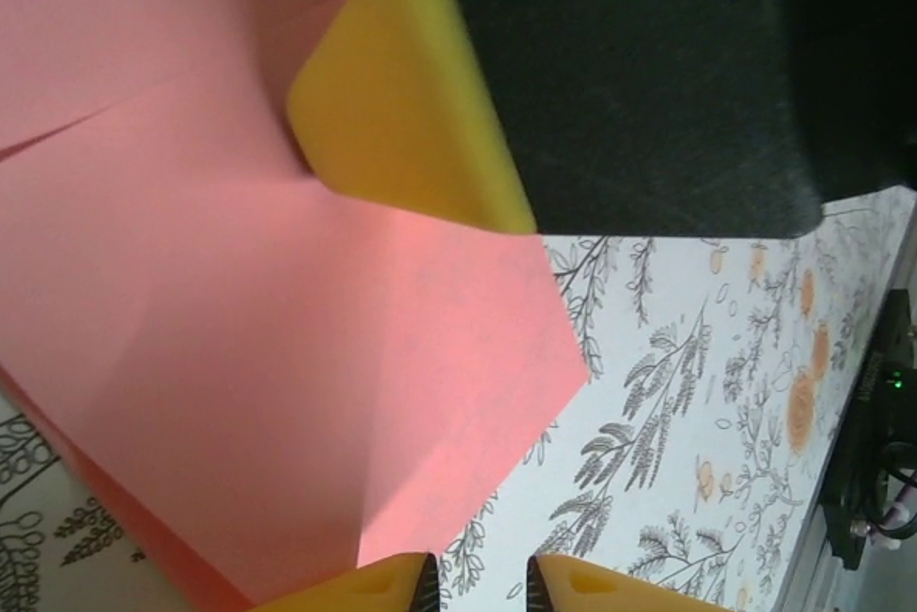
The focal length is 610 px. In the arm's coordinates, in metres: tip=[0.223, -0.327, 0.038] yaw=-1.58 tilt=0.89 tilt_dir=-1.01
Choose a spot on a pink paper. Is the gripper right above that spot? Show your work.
Pink paper: pixel (305, 371)
Where the gripper would land: (389, 548)
Offset right in the image ≈ -0.016 m
Offset up in the image ≈ 0.033 m
Image right, in the arm's axes = (cos(yaw), sin(yaw)) = (cos(-1.58), sin(-1.58)) = (-0.009, -1.000)
Image up, in the arm's axes = (-sin(yaw), cos(yaw)) = (1.000, -0.009)
Move = offset right * image right + offset up * image up = -0.016 * (-0.009, -1.000) + 0.033 * (1.000, -0.009) = (0.033, 0.016) m
Goal = tip + move = (0.223, -0.327) + (0.033, 0.016) = (0.256, -0.311) m
Distance to move = sqrt(0.033^2 + 0.016^2) = 0.037 m
Lined up (within 0.02 m)? 0.037 >= 0.02, so no
